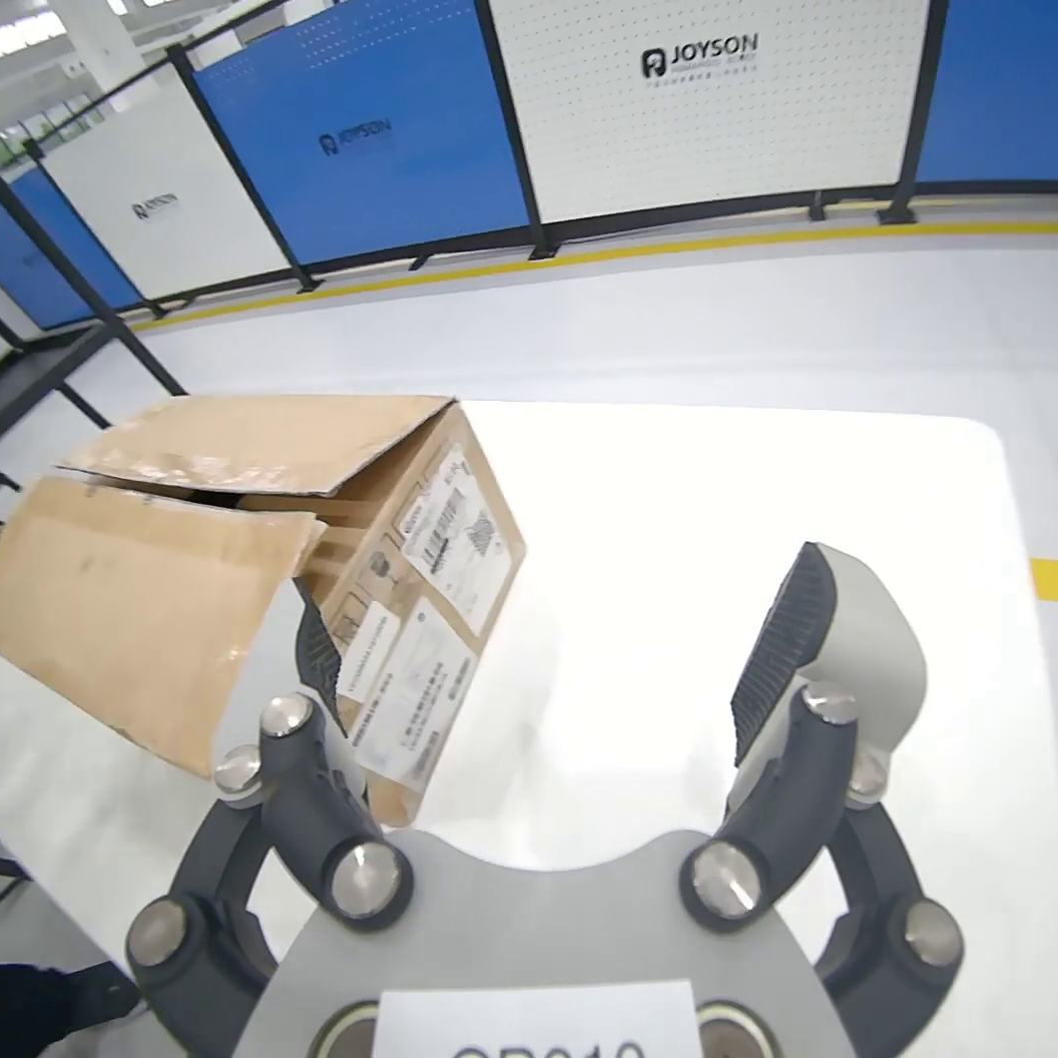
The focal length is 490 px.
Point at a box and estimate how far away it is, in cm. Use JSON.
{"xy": [131, 578], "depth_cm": 25.9}
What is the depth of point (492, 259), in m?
2.31
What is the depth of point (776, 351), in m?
1.44
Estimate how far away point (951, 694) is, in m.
0.28
